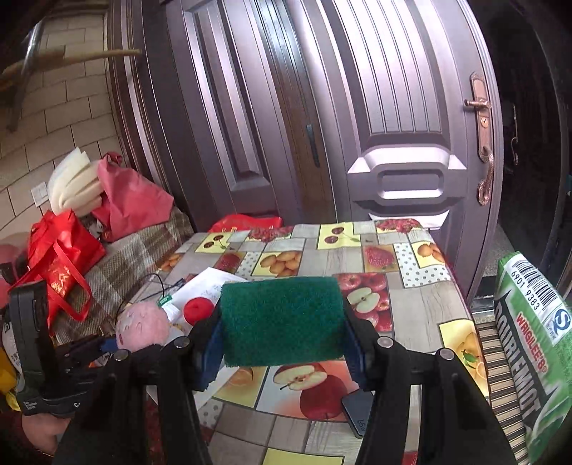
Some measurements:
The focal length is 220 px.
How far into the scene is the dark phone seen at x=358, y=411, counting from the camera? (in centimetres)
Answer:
20.1 centimetres or so.
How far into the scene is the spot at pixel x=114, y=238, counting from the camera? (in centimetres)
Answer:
66.4 centimetres or so.
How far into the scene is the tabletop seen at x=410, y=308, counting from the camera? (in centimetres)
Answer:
35.4 centimetres or so.
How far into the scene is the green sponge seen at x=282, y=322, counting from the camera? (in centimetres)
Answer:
9.5 centimetres or so.
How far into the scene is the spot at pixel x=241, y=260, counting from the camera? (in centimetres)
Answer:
62.5 centimetres or so.
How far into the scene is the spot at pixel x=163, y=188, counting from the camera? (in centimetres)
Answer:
88.2 centimetres or so.
